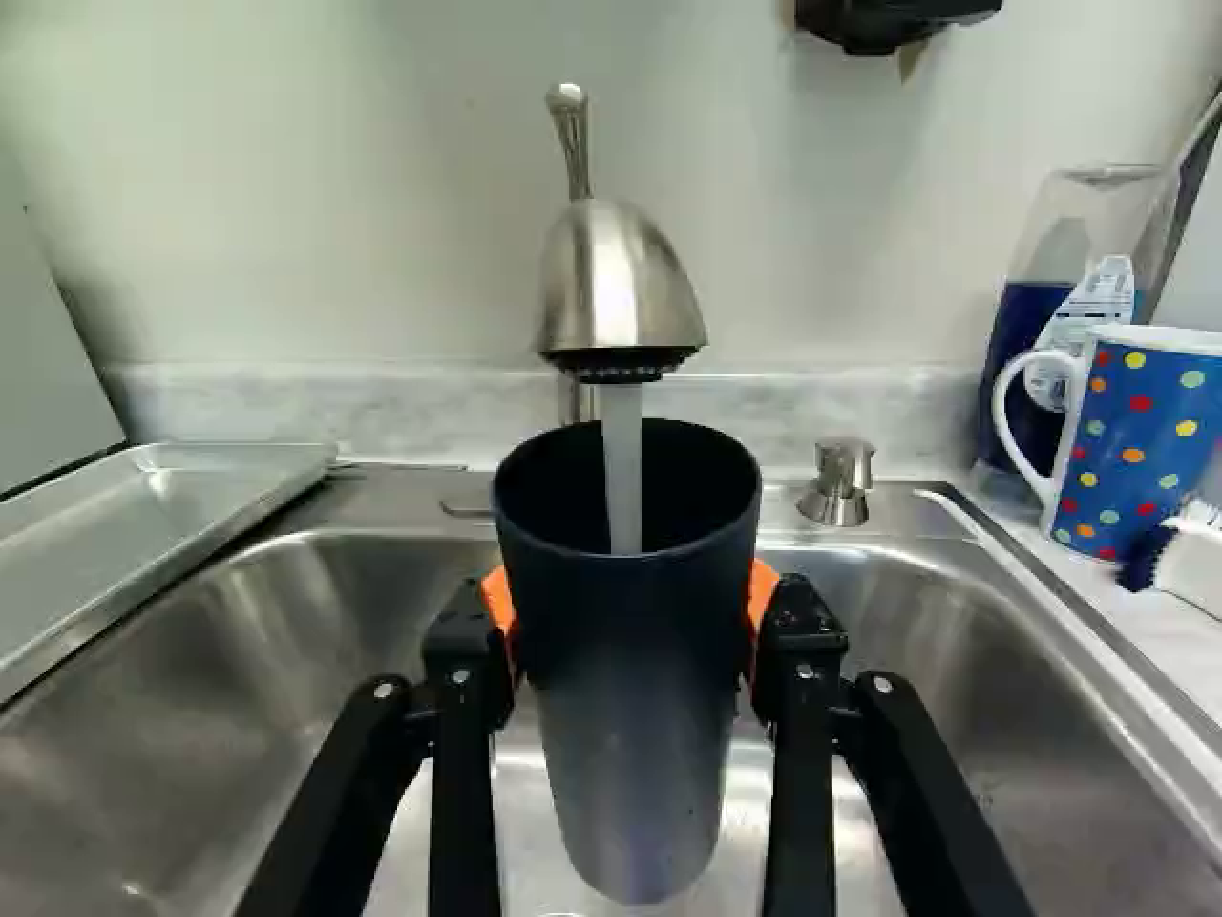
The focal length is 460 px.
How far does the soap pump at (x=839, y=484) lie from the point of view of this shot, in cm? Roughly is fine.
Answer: Roughly 35 cm.
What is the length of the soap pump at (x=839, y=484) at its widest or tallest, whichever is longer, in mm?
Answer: That's around 66 mm.
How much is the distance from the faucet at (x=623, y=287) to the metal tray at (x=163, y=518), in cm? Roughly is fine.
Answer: They're about 48 cm apart.
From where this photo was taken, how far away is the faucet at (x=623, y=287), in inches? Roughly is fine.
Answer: It's 5 in away.
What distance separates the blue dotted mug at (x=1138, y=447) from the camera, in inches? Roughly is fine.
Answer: Estimated at 11 in.
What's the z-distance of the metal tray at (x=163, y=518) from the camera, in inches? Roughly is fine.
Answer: 15 in.
